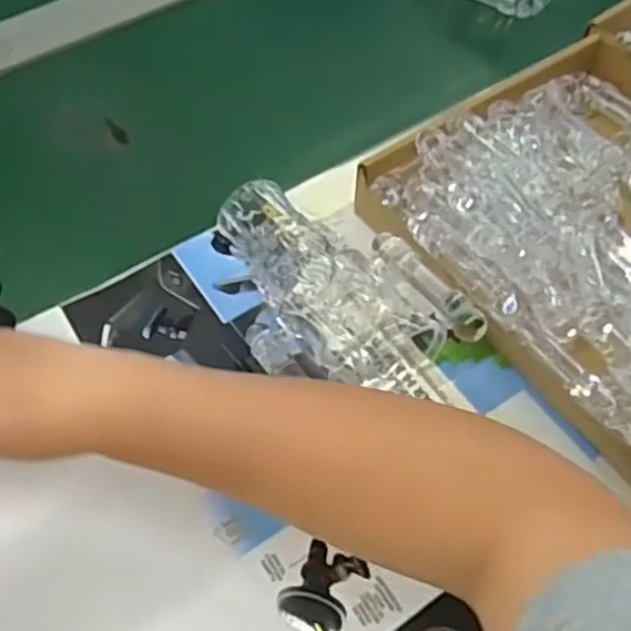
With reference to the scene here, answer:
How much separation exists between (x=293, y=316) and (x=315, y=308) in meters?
0.02

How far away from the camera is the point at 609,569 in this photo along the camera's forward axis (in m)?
0.28

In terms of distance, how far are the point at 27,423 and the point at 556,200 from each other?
370 millimetres

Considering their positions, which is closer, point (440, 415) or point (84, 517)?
point (440, 415)

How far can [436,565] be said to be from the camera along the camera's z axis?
338 mm

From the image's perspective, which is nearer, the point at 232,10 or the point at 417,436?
the point at 417,436

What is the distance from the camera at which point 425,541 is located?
34.1cm

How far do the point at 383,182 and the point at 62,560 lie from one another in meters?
0.34

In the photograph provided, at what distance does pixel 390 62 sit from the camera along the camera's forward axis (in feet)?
2.30

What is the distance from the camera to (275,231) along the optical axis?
49.3cm

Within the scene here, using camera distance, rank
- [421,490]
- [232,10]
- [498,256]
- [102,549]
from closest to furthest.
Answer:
[421,490]
[102,549]
[498,256]
[232,10]

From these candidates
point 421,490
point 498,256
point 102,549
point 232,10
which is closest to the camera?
point 421,490

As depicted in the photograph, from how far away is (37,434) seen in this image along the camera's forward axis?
0.37 m

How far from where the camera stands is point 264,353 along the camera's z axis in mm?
480

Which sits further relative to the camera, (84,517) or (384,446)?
(84,517)

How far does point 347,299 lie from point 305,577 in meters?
0.17

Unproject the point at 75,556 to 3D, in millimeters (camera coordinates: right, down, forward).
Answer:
(-140, 138, 419)

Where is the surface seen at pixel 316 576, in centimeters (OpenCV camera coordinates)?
(-0.1, 14.7, 43.1)

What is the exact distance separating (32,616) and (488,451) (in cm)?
26.6

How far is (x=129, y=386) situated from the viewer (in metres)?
0.38

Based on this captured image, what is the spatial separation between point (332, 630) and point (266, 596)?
0.129ft

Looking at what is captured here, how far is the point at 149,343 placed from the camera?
0.50m

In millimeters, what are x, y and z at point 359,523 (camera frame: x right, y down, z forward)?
(19, 96, 352)
